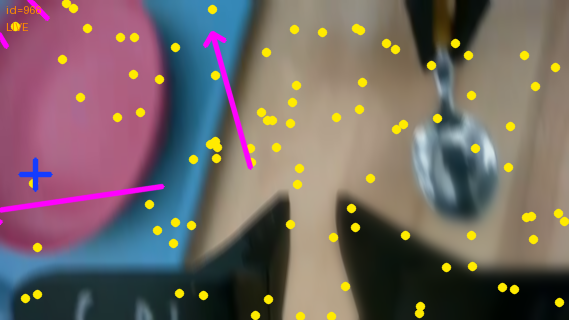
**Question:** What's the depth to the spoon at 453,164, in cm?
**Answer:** 14.1 cm

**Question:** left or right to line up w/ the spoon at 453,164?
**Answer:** right

